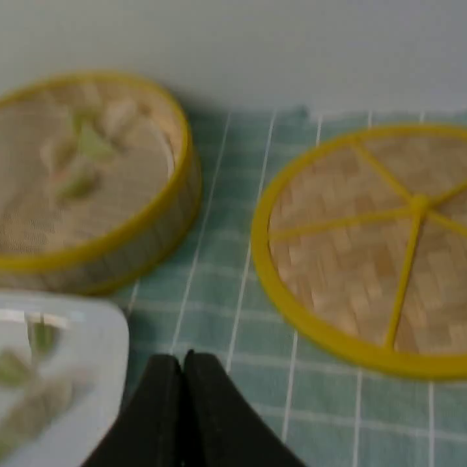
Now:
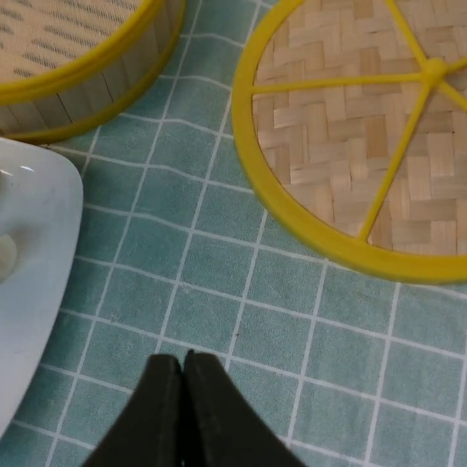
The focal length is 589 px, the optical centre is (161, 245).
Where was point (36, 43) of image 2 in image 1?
[84, 218]
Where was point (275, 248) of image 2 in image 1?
[310, 363]
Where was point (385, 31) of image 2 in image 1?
[373, 180]
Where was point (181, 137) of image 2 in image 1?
[212, 280]
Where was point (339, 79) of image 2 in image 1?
[341, 219]
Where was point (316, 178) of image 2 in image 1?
[336, 299]
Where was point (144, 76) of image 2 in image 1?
[176, 235]
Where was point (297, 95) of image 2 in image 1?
[307, 235]
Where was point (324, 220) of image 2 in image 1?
[350, 334]
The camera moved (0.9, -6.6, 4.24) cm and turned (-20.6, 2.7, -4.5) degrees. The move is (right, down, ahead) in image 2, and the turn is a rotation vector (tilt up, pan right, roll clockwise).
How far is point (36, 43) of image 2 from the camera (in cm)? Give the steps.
Same point in image 1: (84, 218)
Lens distortion: small
Corrected for the turn = (84, 218) rotated by (20.6, -2.7, 4.5) degrees = (59, -17)
Parallax in y = -17 - 43 = -60 px
Pixels from centre = -17 - 245 = -262 px
Depth = (focal length × move down - pixels from centre × move ahead) / parallax = (589 × (-6.6) - (-262) × 4.24) / (-60) = (-3887.4 - (-1110.88)) / (-60) = -2776.52 / (-60) = 46.3 cm
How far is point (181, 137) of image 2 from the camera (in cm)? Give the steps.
Same point in image 1: (212, 280)
Lens distortion: small
Corrected for the turn = (212, 280) rotated by (20.6, -2.7, 4.5) degrees = (191, 66)
Parallax in y = 66 - 137 = -71 px
Pixels from centre = 66 - 245 = -179 px
Depth = (focal length × move down - pixels from centre × move ahead) / parallax = (589 × (-6.6) - (-179) × 4.24) / (-71) = (-3887.4 - (-758.96)) / (-71) = -3128.44 / (-71) = 44.1 cm
